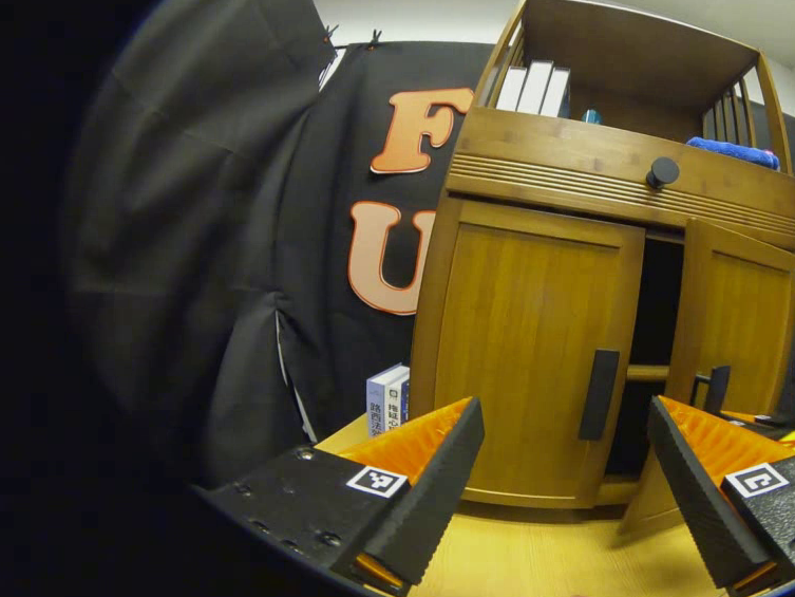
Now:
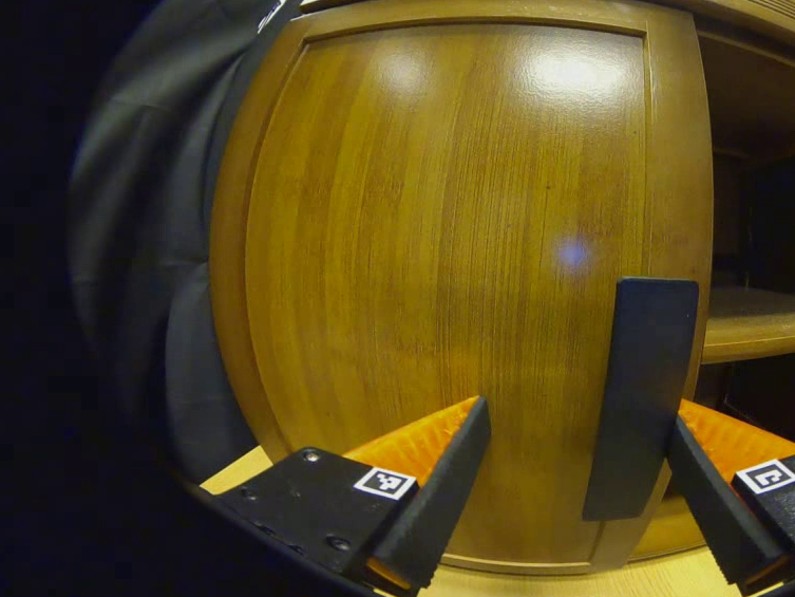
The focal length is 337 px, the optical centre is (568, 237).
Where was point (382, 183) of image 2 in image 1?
[512, 305]
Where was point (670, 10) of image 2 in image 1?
[635, 228]
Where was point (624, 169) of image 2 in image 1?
[597, 307]
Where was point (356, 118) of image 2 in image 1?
[499, 277]
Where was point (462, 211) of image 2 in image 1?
[542, 318]
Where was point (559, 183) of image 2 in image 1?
[575, 311]
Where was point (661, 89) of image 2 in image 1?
[617, 275]
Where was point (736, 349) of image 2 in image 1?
[640, 375]
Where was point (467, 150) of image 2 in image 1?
[544, 297]
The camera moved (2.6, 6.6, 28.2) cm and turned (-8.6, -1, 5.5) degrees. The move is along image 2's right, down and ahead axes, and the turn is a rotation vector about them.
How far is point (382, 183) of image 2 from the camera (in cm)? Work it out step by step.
Match in image 1: (512, 305)
Lens distortion: too large to triangulate
Depth by eye ≈ 13.1 cm
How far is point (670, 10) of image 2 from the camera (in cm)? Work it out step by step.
Match in image 1: (635, 228)
Lens distortion: too large to triangulate
Depth by eye ≈ 15.1 cm
